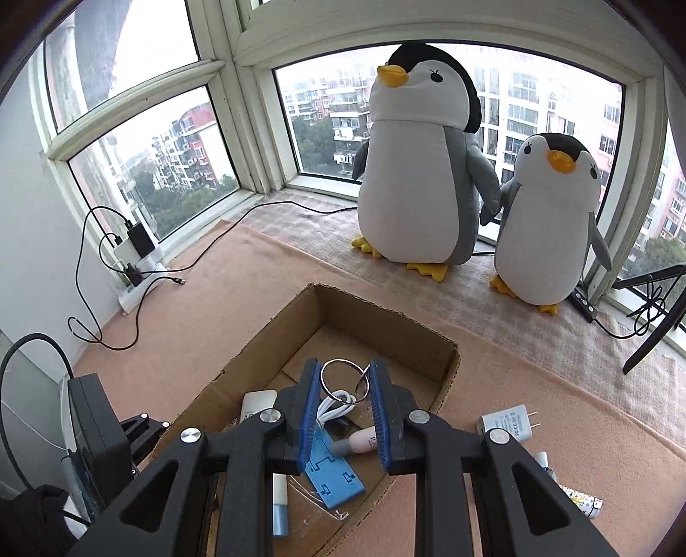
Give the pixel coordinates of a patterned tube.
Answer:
[578, 501]

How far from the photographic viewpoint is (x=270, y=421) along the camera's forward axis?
7.4 cm

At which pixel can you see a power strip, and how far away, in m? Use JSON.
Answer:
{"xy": [138, 290], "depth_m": 0.404}

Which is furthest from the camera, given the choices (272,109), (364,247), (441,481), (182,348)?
(272,109)

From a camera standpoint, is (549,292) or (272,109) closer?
(549,292)

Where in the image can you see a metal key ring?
(338, 362)

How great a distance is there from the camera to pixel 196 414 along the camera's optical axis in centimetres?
20.1

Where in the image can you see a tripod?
(657,333)

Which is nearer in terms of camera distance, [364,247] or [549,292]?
[549,292]

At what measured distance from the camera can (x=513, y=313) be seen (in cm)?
28.3

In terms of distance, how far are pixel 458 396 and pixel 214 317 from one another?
332mm

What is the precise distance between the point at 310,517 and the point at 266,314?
0.821 feet

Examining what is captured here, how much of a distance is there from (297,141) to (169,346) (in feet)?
1.694

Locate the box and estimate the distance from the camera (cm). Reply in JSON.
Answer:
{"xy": [385, 316], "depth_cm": 23.8}

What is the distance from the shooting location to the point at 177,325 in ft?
1.156

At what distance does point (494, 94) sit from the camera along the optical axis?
22.8cm

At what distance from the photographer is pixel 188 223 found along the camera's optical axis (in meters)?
0.533

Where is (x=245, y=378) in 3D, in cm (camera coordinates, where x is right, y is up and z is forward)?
(-9.8, -8.0, 23.9)

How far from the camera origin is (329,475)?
0.620ft

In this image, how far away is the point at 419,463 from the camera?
6.2 cm

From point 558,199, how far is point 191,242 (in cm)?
64.7

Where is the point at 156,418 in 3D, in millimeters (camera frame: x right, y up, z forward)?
(-241, -155, 249)

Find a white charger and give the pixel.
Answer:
[507, 424]
